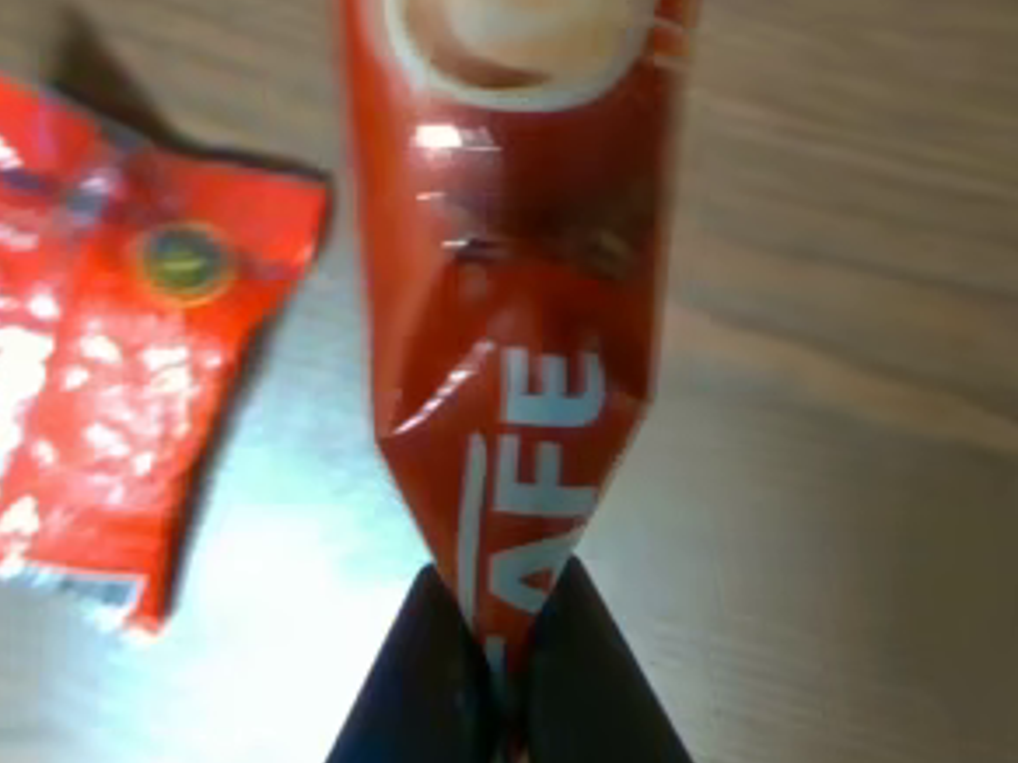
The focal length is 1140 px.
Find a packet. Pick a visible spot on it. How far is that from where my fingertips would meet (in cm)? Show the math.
Where the fingertips would meet: pixel (473, 649), depth ≈ 9.5 cm
Packet: pixel (131, 250), depth ≈ 34.0 cm
Forward = object depth - fingertip depth = 34.0 - 9.5 = 24.5 cm
Right of the fingertips ≈ -10.3 cm
Down from the fingertips ≈ -3.0 cm
Straight-line distance = sqrt(forward^2 + right^2 + down^2) = sqrt(24.5^2 + (-10.3)^2 + (-3.0)^2) = 26.7 cm
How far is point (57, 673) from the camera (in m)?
0.396
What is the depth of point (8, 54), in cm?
37.6
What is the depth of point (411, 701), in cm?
6.9
